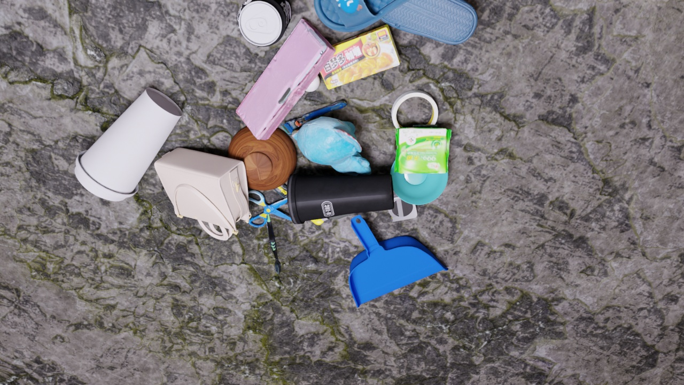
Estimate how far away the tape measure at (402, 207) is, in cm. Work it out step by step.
Edge pixels: (388, 211), (417, 211)
Real size parallel to the image plane ≈ 6.6 cm
Apparent size = 417 − 388 = 29 px
Focal length ≈ 490 px
Distance from the camera = focal length × real size ÷ apparent size = 490 × 6.6 ÷ 29 = 111.5 cm
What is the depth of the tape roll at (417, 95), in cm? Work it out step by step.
Edge pixels: (391, 110), (438, 110)
Real size parallel to the image plane ≈ 9.7 cm
Apparent size = 438 − 391 = 47 px
Distance from the camera = focal length × real size ÷ apparent size = 490 × 9.7 ÷ 47 = 101.1 cm
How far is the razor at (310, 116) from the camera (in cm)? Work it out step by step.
Edge pixels: (284, 130), (344, 99)
Real size parallel to the image plane ≈ 13.9 cm
Apparent size = √((344 − 284)² + (130 − 99)²) = 68 px
Distance from the camera = focal length × real size ÷ apparent size = 490 × 13.9 ÷ 68 = 100.2 cm
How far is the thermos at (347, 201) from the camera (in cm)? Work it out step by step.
Edge pixels: (288, 200), (392, 188)
Real size parallel to the image plane ≈ 21.5 cm
Apparent size = √((392 − 288)² + (200 − 188)²) = 105 px
Distance from the camera = focal length × real size ÷ apparent size = 490 × 21.5 ÷ 105 = 100.3 cm
